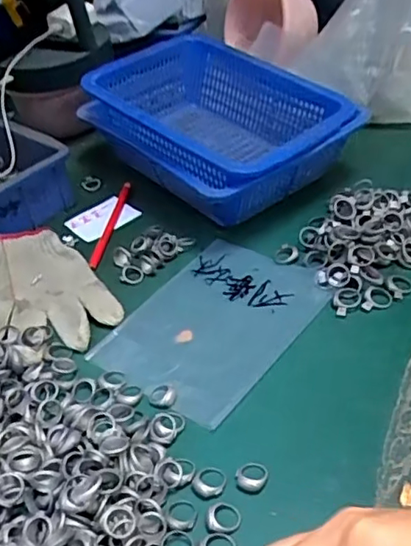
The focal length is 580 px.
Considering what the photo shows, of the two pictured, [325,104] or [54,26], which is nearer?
[325,104]

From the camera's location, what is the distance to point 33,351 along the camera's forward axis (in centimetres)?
51.3

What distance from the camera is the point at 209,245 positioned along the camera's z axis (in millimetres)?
610

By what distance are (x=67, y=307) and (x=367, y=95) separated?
1.616ft

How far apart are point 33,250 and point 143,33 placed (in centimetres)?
51.9

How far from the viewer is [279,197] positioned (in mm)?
637

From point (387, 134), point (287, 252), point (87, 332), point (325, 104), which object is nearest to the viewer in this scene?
point (87, 332)

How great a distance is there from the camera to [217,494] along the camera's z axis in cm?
39.0

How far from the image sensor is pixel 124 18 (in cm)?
97.2

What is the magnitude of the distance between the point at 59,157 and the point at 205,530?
18.02 inches

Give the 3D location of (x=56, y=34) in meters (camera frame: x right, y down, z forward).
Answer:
(-0.215, -0.345, 0.874)

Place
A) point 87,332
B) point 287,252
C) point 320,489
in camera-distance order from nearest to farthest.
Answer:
point 320,489, point 87,332, point 287,252

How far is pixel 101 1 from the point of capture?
98.9 cm

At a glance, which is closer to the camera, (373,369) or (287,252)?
(373,369)

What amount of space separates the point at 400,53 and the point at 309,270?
1.075 feet

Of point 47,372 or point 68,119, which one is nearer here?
point 47,372

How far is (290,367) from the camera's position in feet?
1.539

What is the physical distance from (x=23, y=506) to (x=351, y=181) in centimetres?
46.3

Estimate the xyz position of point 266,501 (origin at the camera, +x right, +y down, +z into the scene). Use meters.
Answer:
(0.042, 0.156, 0.384)

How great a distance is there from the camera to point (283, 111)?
72.7 cm

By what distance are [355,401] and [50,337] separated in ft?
0.915

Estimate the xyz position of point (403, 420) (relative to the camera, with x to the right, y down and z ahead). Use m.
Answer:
(0.148, 0.110, 0.424)

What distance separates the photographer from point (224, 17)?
981mm
